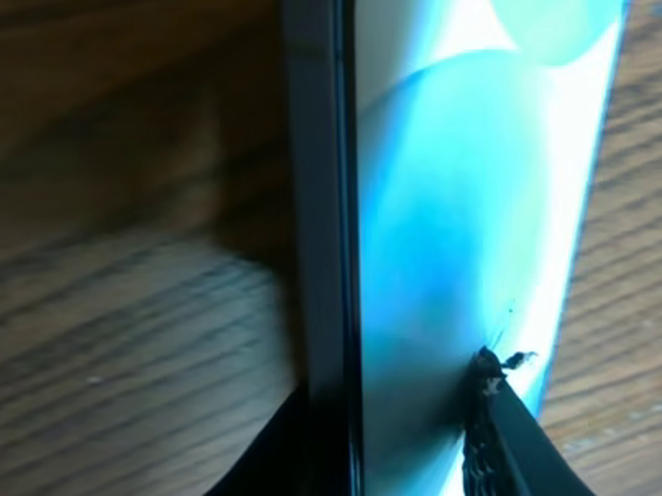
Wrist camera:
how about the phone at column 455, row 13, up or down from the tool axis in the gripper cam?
It has to go up to point at the phone at column 455, row 13.
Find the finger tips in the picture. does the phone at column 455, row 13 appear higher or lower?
The phone at column 455, row 13 is higher in the picture.
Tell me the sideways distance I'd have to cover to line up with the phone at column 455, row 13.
Probably 1.1 centimeters right.
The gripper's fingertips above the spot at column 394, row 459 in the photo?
Yes.
